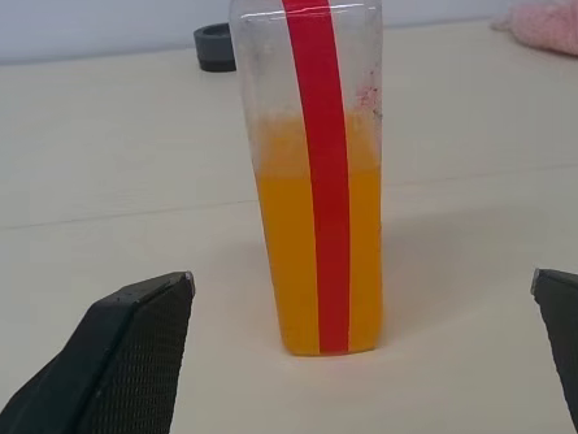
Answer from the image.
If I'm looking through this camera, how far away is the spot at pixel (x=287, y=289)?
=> approximately 18.0 cm
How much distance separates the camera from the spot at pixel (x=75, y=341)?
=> approximately 7.1 cm
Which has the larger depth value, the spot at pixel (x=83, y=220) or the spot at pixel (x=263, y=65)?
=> the spot at pixel (x=83, y=220)
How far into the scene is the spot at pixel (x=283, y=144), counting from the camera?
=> approximately 15.4 cm
